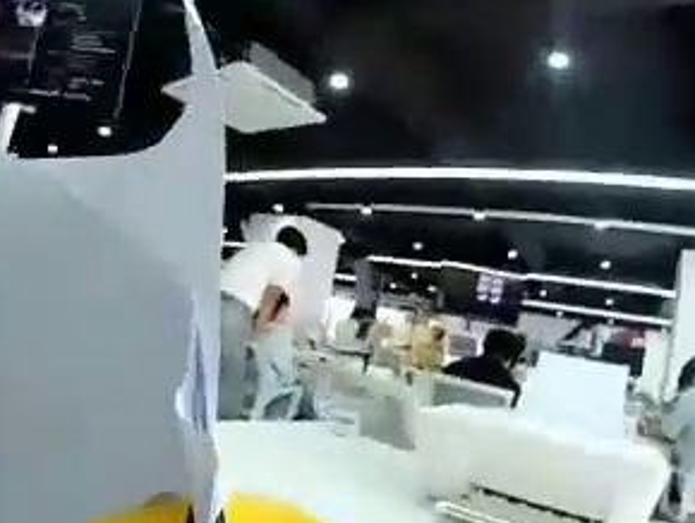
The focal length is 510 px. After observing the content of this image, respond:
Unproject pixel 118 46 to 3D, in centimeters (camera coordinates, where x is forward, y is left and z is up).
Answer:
(72.8, 36.4, 36.8)

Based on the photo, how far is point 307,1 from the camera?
2.795m

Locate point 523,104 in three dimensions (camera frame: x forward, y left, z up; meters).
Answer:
(3.439, -1.350, 1.115)

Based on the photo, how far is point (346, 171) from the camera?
495.5 centimetres

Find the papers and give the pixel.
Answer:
[77, 370]

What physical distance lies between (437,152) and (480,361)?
243.2 cm

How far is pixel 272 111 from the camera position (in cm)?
355.4

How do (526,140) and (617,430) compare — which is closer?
(617,430)

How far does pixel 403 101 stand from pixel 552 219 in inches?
97.01

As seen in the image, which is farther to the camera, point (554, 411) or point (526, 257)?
point (526, 257)

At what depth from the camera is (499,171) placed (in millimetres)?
4203

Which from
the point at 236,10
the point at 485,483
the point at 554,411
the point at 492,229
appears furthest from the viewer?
the point at 492,229

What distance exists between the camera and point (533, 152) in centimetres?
406.7

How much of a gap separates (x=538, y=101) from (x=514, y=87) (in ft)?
0.775

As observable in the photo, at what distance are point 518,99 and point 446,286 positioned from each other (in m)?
1.452

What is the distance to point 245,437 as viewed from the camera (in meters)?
0.902

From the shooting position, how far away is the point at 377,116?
4.028m

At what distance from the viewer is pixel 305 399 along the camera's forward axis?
330.2 cm
